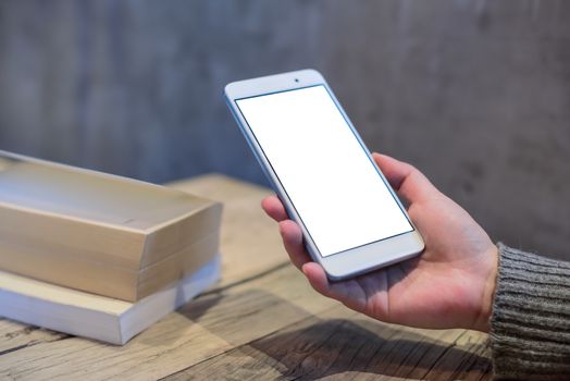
[request] How much length does the smartphone have? No need to be exact. Tell me briefly.
[reply] I'd guess 14 cm.
[request] what depth is the smartphone at
No need to be exact. Tell me briefly.
[reply] Roughly 61 cm from the viewpoint.
